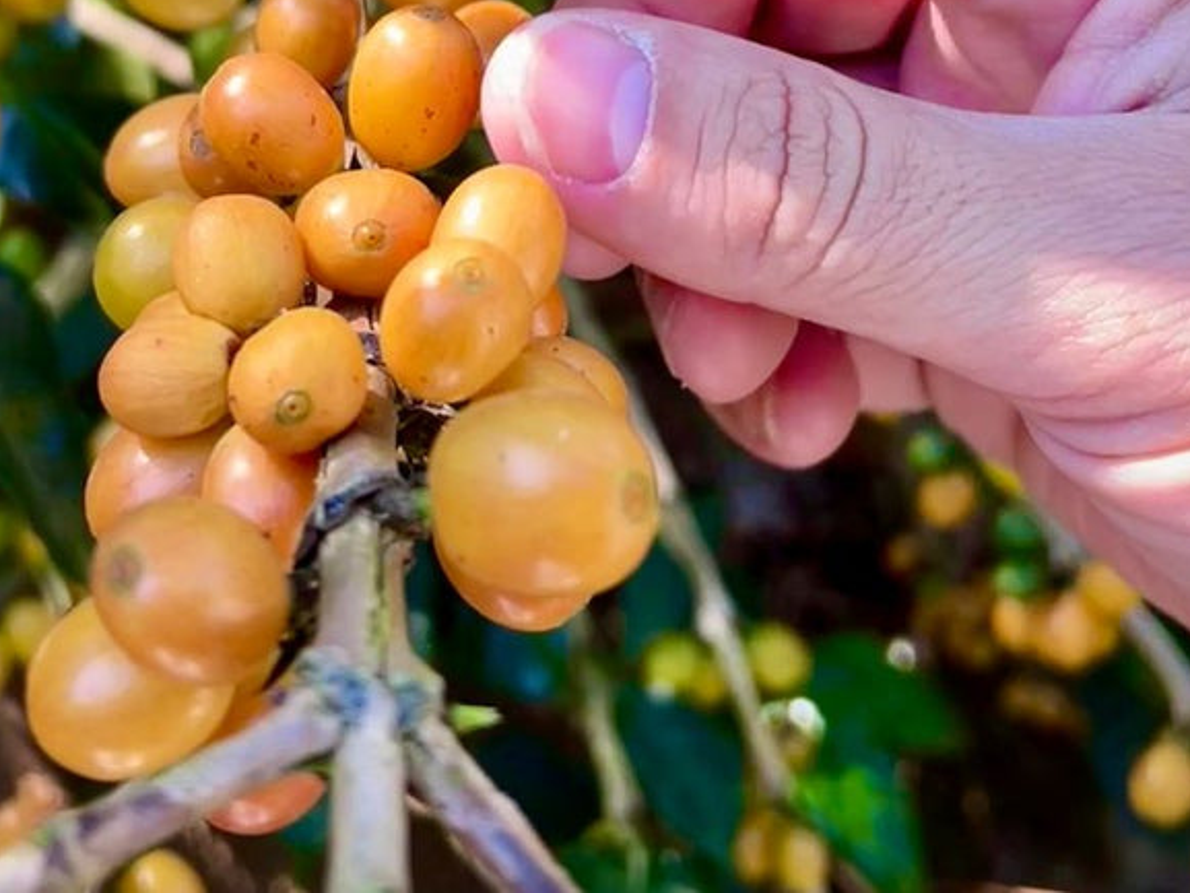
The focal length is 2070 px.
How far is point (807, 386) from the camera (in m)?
0.24
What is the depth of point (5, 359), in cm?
24.0
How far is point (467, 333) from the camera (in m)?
0.14
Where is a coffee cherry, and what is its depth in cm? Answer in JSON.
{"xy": [541, 495], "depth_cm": 13.3}
